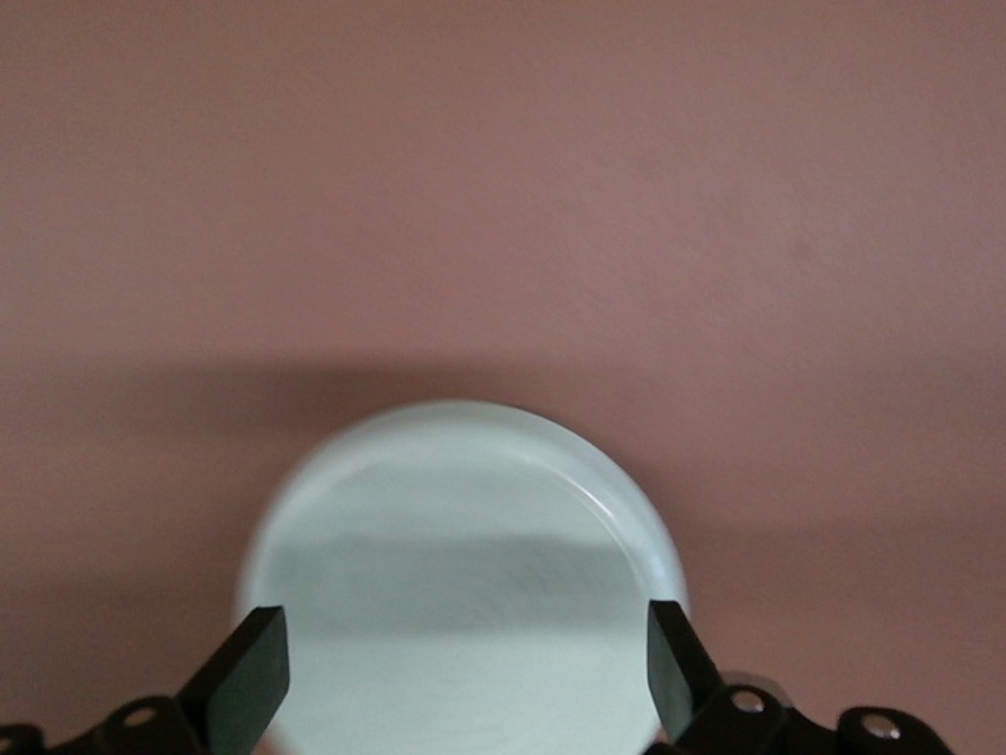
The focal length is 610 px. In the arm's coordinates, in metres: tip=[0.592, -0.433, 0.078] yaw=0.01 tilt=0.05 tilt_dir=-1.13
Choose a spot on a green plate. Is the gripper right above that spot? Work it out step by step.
Green plate: at (456, 535)
Spot straight below the gripper: (477, 518)
Error right in the image ≈ -0.009 m
Error up in the image ≈ -0.007 m
Image right, in the arm's axes = (cos(yaw), sin(yaw)) = (cos(0.01), sin(0.01)) = (1.000, 0.010)
Image up, in the arm's axes = (-sin(yaw), cos(yaw)) = (-0.010, 1.000)
Move = error right × image right + error up × image up = -0.009 × (1.000, 0.010) + (-0.007) × (-0.010, 1.000) = (-0.009, -0.007) m
Goal = tip + move = (0.592, -0.433) + (-0.009, -0.007) = (0.583, -0.440) m
Length of the move = √((-0.009)² + (-0.007)²) = 0.011 m
Lined up (within 0.02 m)? 0.011 < 0.02, so yes
